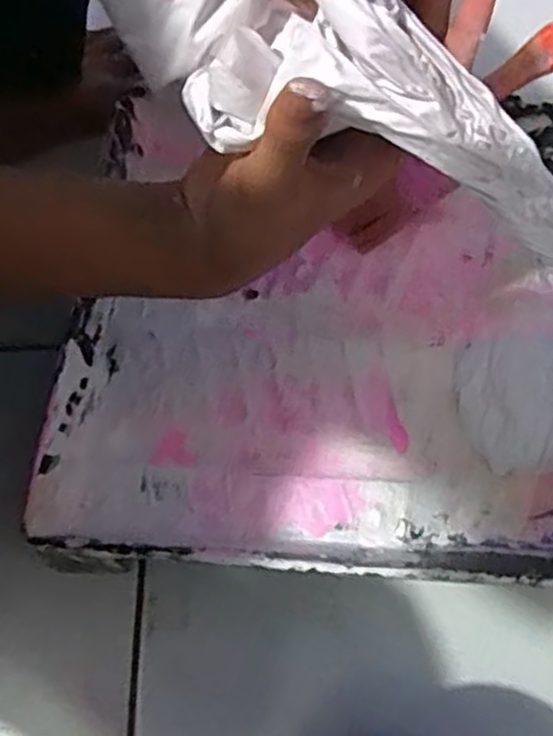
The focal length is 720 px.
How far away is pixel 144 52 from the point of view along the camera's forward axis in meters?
0.28

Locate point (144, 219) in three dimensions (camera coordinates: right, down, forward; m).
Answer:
(-0.056, -0.068, 0.331)

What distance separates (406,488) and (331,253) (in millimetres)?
157

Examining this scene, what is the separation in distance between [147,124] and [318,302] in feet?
0.54

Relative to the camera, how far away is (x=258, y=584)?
0.45m

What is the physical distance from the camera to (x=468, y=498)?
0.43 metres

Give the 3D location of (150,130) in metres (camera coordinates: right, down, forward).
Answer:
(-0.079, -0.158, 0.484)

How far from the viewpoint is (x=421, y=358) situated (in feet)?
1.46

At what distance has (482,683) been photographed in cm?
41.4

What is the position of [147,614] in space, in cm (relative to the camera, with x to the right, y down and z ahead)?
(-7.1, 14.4, 45.9)

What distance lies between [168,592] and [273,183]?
0.930 ft

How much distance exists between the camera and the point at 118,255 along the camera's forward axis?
326 millimetres

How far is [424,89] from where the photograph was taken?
10.12 inches

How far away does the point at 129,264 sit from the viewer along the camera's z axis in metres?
0.33

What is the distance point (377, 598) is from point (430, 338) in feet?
0.53

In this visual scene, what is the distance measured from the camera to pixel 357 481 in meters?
0.43

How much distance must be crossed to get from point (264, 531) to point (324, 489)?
0.04 meters

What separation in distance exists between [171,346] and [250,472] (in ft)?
0.29
